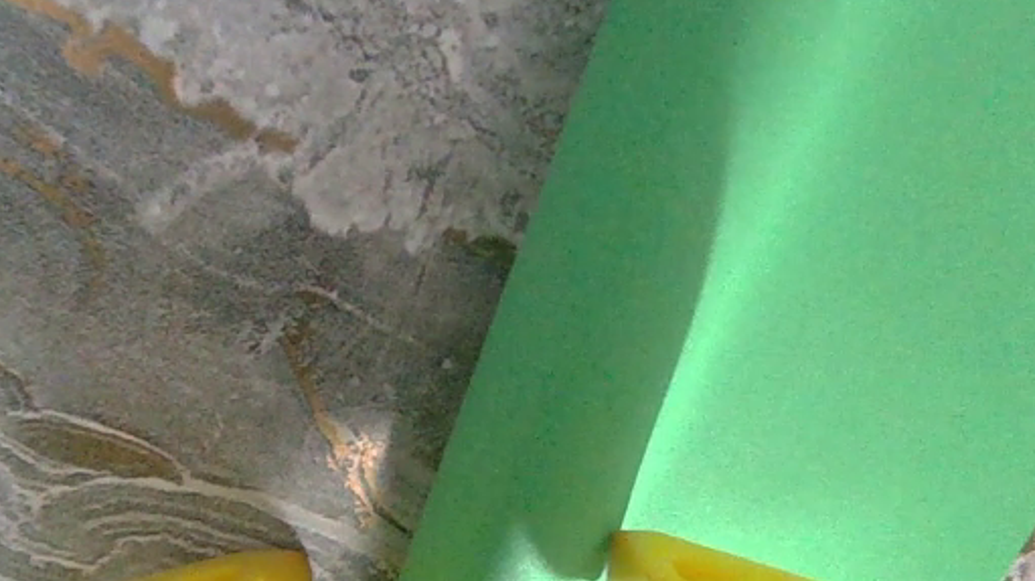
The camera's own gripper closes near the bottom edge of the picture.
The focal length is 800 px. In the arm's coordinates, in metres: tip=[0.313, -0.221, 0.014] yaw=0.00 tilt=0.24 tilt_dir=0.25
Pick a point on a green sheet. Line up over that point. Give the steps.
Green sheet: pixel (792, 286)
Where the gripper would land: (446, 577)
Offset right in the picture ≈ 0.038 m
Offset up in the picture ≈ 0.035 m
Picture right, in the arm's axes = (cos(yaw), sin(yaw)) = (cos(0.00), sin(0.00)) = (1.000, 0.000)
Picture up, in the arm's axes = (-sin(yaw), cos(yaw)) = (0.000, 1.000)
Move = offset right · picture right + offset up · picture up = 0.038 · (1.000, 0.000) + 0.035 · (0.000, 1.000) = (0.038, 0.035) m
New position = tip + move = (0.313, -0.221) + (0.038, 0.035) = (0.351, -0.186) m
Distance to move = √(0.038² + 0.035²) = 0.052 m
Lined up before the move (within 0.02 m)? 0.052 ≥ 0.02, so no
